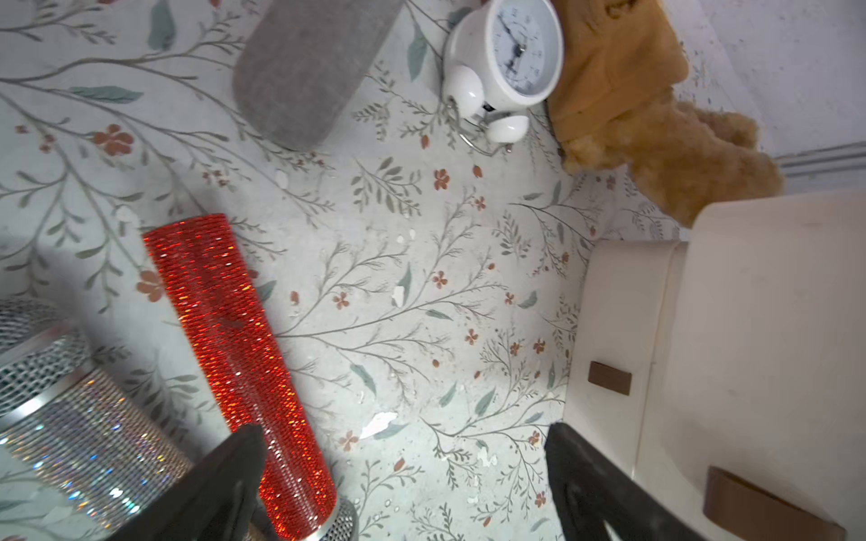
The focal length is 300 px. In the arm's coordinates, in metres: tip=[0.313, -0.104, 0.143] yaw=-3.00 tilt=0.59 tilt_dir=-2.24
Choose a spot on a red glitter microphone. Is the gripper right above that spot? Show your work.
Red glitter microphone: pixel (194, 246)
Spot straight below the gripper: (328, 328)
Error right in the picture ≈ -0.075 m
Error up in the picture ≈ 0.056 m
Picture right, in the arm's axes = (cos(yaw), sin(yaw)) = (cos(-3.00), sin(-3.00)) = (-0.990, -0.141)
Picture up, in the arm's axes = (-sin(yaw), cos(yaw)) = (0.141, -0.990)
Move = error right · picture right + error up · picture up = -0.075 · (-0.990, -0.141) + 0.056 · (0.141, -0.990) = (0.082, -0.045) m
Target = tip + move = (0.313, -0.104) + (0.082, -0.045) = (0.395, -0.149) m
Distance to move = √(0.082² + (-0.045)²) = 0.094 m
Lined up (within 0.02 m)? 0.094 ≥ 0.02, so no
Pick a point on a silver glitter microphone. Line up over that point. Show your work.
Silver glitter microphone: pixel (76, 431)
Spot straight below the gripper: (328, 328)
Error right in the picture ≈ -0.125 m
Error up in the picture ≈ -0.027 m
Picture right, in the arm's axes = (cos(yaw), sin(yaw)) = (cos(-3.00), sin(-3.00)) = (-0.990, -0.141)
Picture up, in the arm's axes = (-sin(yaw), cos(yaw)) = (0.141, -0.990)
Move = error right · picture right + error up · picture up = -0.125 · (-0.990, -0.141) + (-0.027) · (0.141, -0.990) = (0.120, 0.044) m
Target = tip + move = (0.313, -0.104) + (0.120, 0.044) = (0.433, -0.060) m
Distance to move = √(0.120² + 0.044²) = 0.128 m
Lined up already (within 0.02 m)? 0.128 ≥ 0.02, so no
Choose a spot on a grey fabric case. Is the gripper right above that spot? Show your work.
Grey fabric case: pixel (314, 43)
Spot straight below the gripper: (328, 328)
Error right in the picture ≈ -0.011 m
Error up in the picture ≈ 0.161 m
Picture right, in the arm's axes = (cos(yaw), sin(yaw)) = (cos(-3.00), sin(-3.00)) = (-0.990, -0.141)
Picture up, in the arm's axes = (-sin(yaw), cos(yaw)) = (0.141, -0.990)
Move = error right · picture right + error up · picture up = -0.011 · (-0.990, -0.141) + 0.161 · (0.141, -0.990) = (0.034, -0.158) m
Target = tip + move = (0.313, -0.104) + (0.034, -0.158) = (0.347, -0.262) m
Distance to move = √(0.034² + (-0.158)²) = 0.162 m
Lined up (within 0.02 m)? 0.162 ≥ 0.02, so no
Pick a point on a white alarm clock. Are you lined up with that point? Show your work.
White alarm clock: pixel (503, 48)
Spot straight below the gripper: (328, 328)
Error right in the picture ≈ 0.119 m
Error up in the picture ≈ 0.188 m
Picture right, in the arm's axes = (cos(yaw), sin(yaw)) = (cos(-3.00), sin(-3.00)) = (-0.990, -0.141)
Picture up, in the arm's axes = (-sin(yaw), cos(yaw)) = (0.141, -0.990)
Move = error right · picture right + error up · picture up = 0.119 · (-0.990, -0.141) + 0.188 · (0.141, -0.990) = (-0.091, -0.203) m
Target = tip + move = (0.313, -0.104) + (-0.091, -0.203) = (0.222, -0.307) m
Distance to move = √((-0.091)² + (-0.203)²) = 0.222 m
Lined up (within 0.02 m)? 0.222 ≥ 0.02, so no
